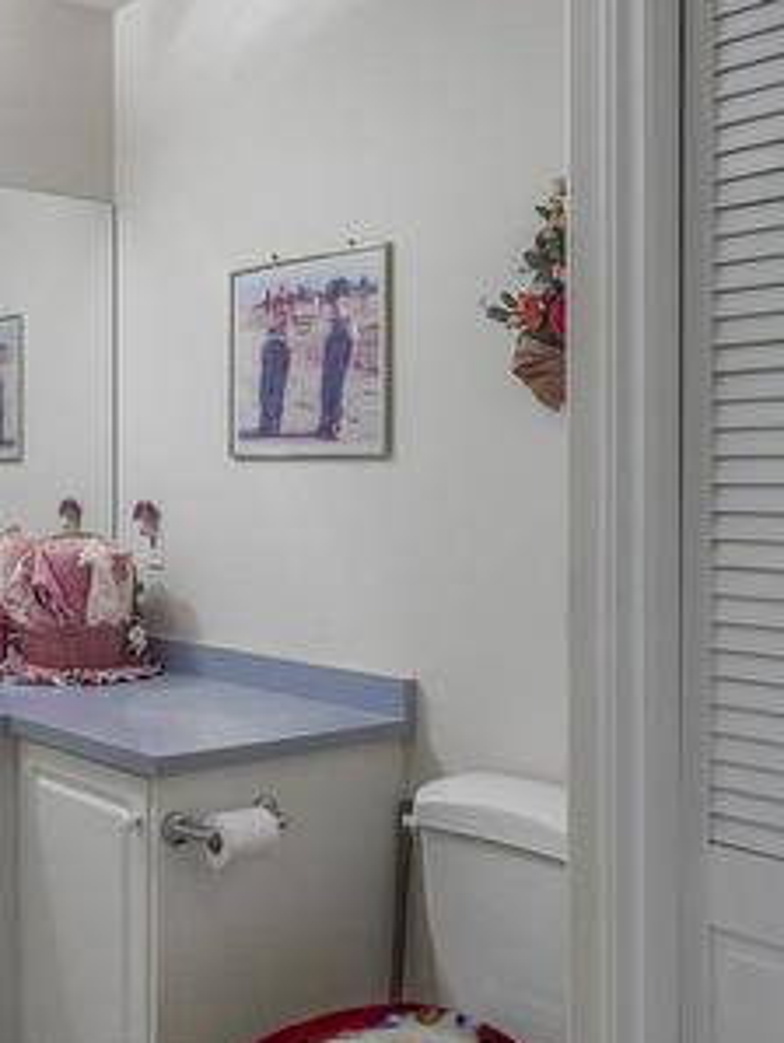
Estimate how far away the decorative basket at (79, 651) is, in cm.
283.6
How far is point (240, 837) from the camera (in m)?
2.137
